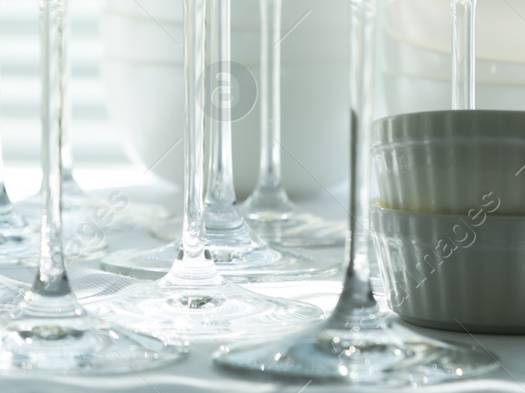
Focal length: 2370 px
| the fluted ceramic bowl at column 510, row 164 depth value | 67 cm |
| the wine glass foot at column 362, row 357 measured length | 7 cm |
